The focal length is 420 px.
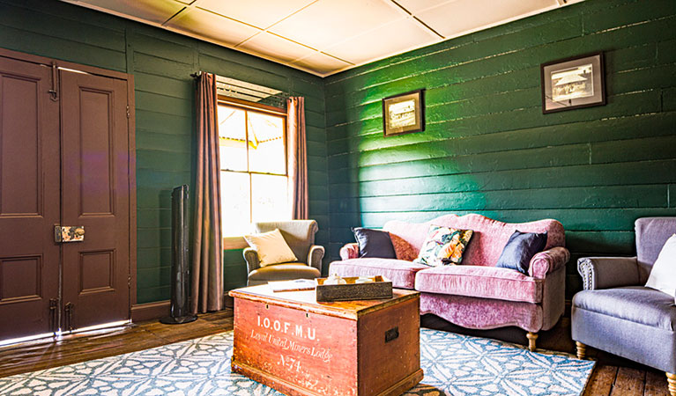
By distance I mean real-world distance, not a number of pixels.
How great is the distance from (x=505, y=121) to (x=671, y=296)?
2185mm

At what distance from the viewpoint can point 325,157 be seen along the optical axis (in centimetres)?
595

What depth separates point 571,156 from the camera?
3840mm

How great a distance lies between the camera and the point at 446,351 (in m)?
3.02

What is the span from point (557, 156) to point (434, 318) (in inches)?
74.1

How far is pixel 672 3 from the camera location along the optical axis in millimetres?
3379

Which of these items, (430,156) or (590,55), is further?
(430,156)

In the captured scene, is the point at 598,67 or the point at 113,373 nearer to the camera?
the point at 113,373

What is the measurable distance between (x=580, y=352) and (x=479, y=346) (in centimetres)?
66

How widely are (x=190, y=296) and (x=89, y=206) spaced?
4.22 feet

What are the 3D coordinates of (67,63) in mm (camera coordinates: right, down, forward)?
(-2362, -1174, 3689)

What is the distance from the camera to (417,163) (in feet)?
16.1

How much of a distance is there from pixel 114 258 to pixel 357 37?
131 inches

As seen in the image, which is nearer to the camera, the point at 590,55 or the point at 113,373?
the point at 113,373

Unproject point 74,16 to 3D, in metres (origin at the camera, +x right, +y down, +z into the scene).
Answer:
(-2.35, -1.62, 3.77)

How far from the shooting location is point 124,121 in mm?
3994

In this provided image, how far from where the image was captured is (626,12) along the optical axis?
3.58m

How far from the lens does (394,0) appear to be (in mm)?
3820

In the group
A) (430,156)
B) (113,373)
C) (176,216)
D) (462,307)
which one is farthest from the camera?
(430,156)

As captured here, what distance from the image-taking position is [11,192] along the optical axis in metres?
3.39

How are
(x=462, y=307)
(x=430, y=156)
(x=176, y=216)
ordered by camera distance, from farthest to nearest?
(x=430, y=156) → (x=176, y=216) → (x=462, y=307)

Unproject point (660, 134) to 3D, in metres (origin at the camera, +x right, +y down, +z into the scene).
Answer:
(2.62, -0.52, 3.43)

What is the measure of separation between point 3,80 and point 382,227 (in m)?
3.96
